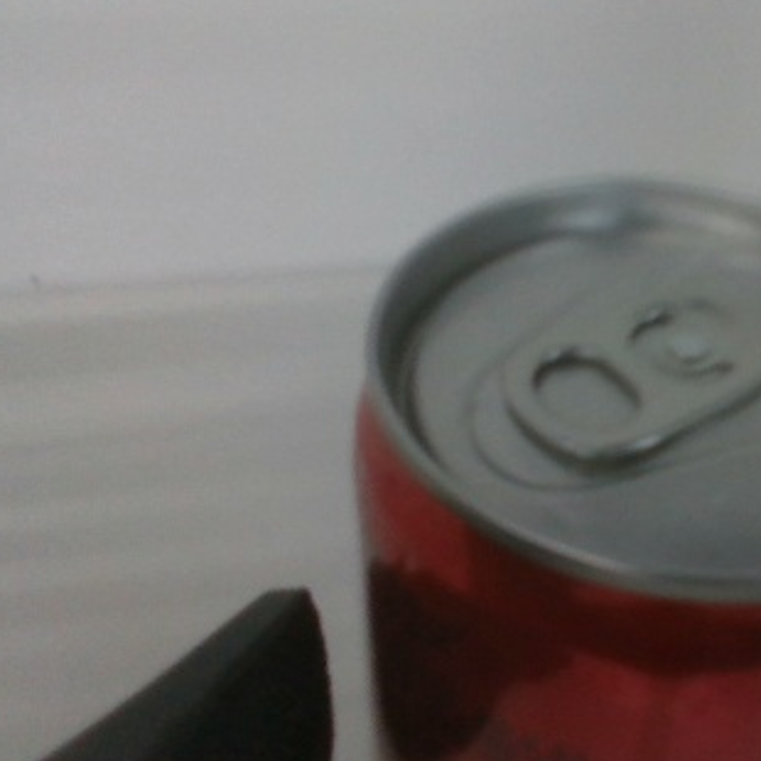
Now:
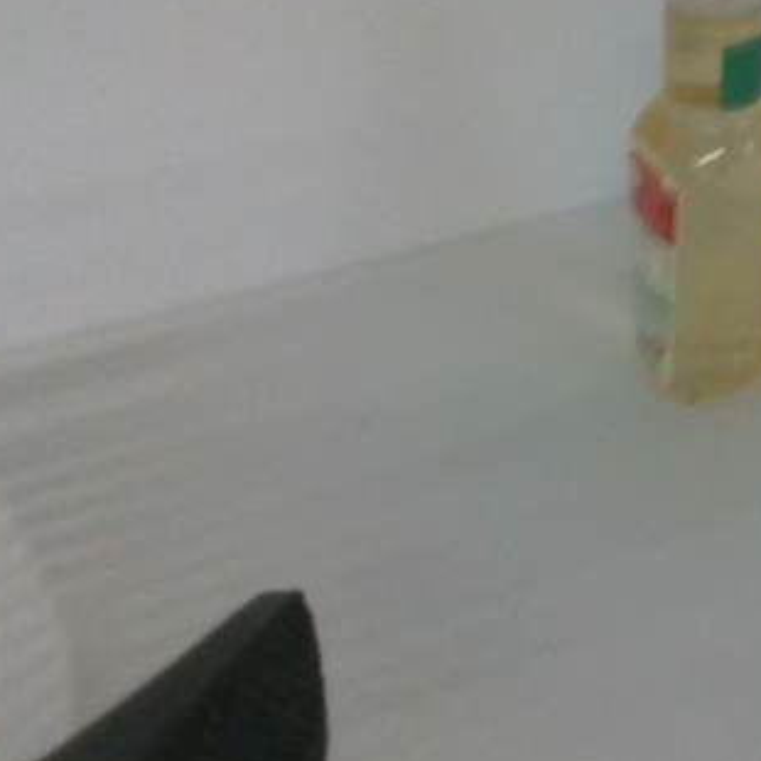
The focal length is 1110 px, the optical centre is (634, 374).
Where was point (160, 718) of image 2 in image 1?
on the gripper
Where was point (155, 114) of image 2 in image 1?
out of view
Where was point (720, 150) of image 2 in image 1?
out of view
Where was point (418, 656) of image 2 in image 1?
out of view
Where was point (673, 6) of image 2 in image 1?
out of view
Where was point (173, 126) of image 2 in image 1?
out of view
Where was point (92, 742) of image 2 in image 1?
on the gripper
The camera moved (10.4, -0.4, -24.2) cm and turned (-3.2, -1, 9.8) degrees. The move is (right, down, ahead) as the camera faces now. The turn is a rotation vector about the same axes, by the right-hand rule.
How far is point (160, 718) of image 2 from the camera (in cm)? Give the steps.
Match in image 1: it moves with the camera, so can't triangulate
Estimated depth ≈ 8.9 cm
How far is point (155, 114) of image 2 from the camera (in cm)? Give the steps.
Match in image 1: out of view, so can't triangulate
Estimated depth ≈ 50.5 cm
